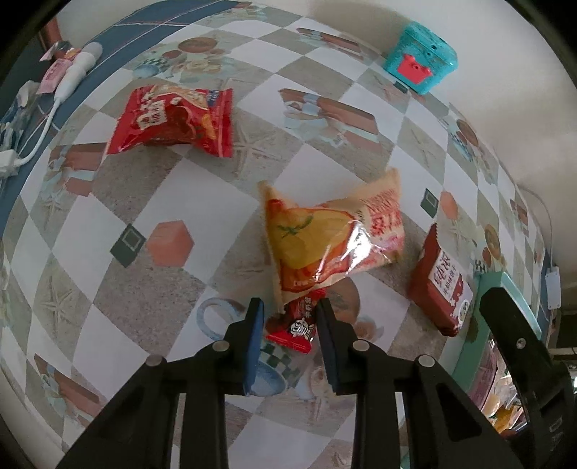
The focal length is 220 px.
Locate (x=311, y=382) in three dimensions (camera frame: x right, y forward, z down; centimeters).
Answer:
(1.5, 12.5, 8.7)

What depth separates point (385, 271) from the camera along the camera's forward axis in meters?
0.148

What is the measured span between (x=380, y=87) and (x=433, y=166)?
0.112 m

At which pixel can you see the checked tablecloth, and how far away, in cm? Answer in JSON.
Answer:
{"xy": [108, 202], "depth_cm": 11.8}

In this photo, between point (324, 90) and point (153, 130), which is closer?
point (153, 130)

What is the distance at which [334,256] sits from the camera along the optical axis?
10.2 centimetres

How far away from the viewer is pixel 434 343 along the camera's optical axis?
14.8 centimetres

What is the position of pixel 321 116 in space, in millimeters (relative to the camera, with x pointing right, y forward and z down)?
(29, 163, -111)

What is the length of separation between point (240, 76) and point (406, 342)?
26.9 cm

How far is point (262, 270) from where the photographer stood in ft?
0.434

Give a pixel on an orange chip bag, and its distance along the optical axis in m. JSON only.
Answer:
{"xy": [332, 238], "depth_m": 0.099}

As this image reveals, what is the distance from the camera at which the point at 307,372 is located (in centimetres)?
12.6

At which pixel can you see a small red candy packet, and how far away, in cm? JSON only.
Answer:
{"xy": [294, 327], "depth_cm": 11.1}

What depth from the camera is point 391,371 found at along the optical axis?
0.064m

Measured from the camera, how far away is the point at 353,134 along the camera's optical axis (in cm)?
16.6

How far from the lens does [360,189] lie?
0.387ft

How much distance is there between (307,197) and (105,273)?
0.486 feet

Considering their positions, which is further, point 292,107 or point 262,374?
point 292,107

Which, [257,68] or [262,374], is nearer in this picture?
[262,374]

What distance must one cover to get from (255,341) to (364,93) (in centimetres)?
24.2
